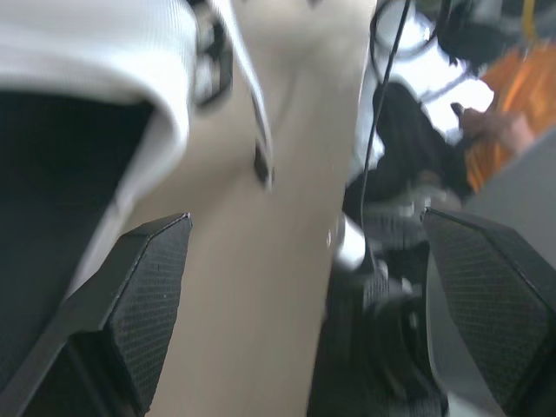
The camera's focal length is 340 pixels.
The distance between the lens and pixel [324, 157] is 255 mm.
The range offset of pixel [312, 16] beyond pixel [237, 351] is 233 mm.
From where the picture was taken, pixel [256, 373] is about 143 mm away.
The depth of pixel [276, 386] is 145 mm.
The depth of pixel [294, 375] is 152 mm.
Pixel [90, 206] is at a depth of 135 mm.
